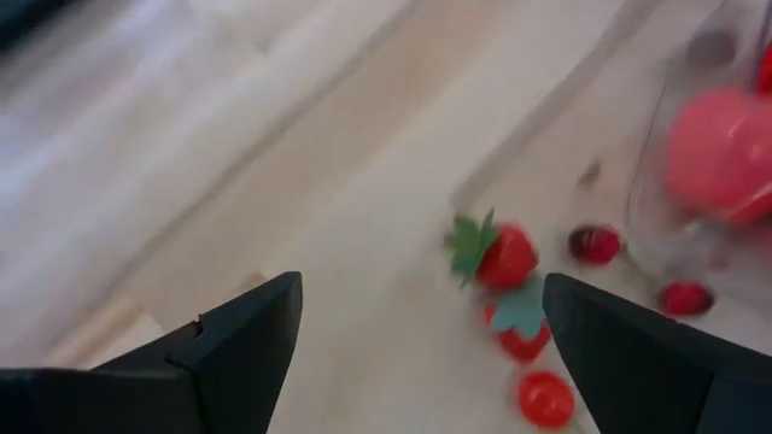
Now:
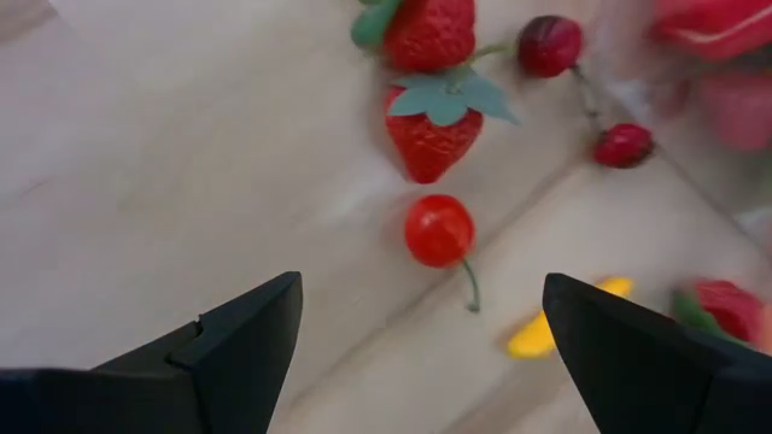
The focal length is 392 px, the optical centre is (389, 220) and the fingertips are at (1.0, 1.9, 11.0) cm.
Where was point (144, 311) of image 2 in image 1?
out of view
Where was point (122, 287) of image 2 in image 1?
out of view
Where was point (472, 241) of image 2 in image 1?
[574, 406]
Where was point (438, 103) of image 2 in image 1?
[522, 314]
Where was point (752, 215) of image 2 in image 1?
out of view
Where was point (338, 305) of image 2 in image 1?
out of view
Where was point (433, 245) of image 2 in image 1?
[542, 410]
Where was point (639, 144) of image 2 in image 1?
[699, 292]
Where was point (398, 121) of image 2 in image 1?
[497, 331]
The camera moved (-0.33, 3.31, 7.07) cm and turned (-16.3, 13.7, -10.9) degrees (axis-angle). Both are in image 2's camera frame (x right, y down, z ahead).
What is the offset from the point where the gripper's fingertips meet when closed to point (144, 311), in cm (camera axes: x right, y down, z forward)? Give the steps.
Same point in image 1: out of view, so can't triangulate
Depth ≈ 12.9 cm
Right of the camera = (x - centre x) · depth / focal length = (144 - 389) · 12.9 / 392 = -8.1 cm
Down from the camera = (y - centre y) · depth / focal length = (311 - 220) · 12.9 / 392 = 3.0 cm
Offset = (right, down, depth) - fingertips = (-8.1, 3.0, 12.9) - (1.0, 1.9, 11.0) = (-9.1, 1.1, 1.9) cm
Would closing now pinch that exact spot? no
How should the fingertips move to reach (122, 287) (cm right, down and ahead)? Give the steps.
Same point in image 1: out of view, so can't triangulate
Depth ≈ 12.6 cm
Right of the camera = (x - centre x) · depth / focal length = (122 - 389) · 12.6 / 392 = -8.6 cm
Down from the camera = (y - centre y) · depth / focal length = (287 - 220) · 12.6 / 392 = 2.2 cm
Offset = (right, down, depth) - fingertips = (-8.6, 2.2, 12.6) - (1.0, 1.9, 11.0) = (-9.6, 0.3, 1.6) cm
Would closing now pinch that exact spot? no
